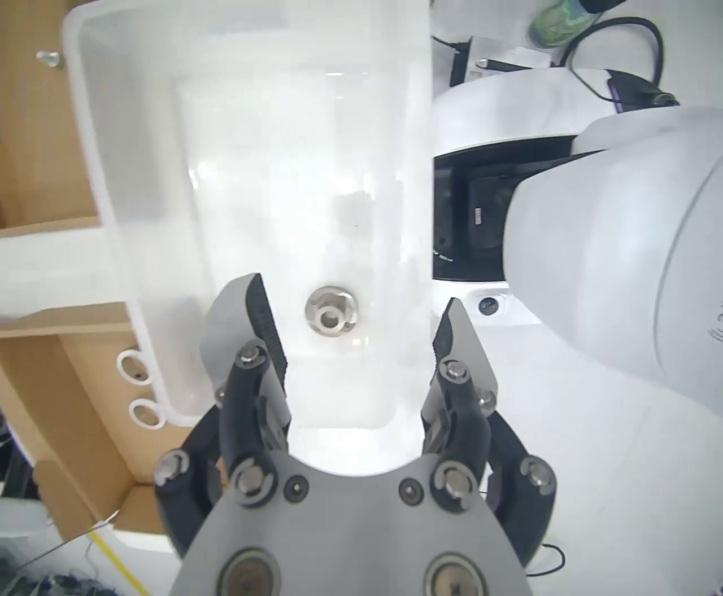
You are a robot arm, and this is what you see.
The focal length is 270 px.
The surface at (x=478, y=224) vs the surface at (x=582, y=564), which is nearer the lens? surface at (x=478, y=224)
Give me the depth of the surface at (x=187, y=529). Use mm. 58
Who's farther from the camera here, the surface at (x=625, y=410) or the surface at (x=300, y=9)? surface at (x=625, y=410)
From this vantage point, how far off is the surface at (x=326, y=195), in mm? 252
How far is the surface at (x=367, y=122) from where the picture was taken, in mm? 230
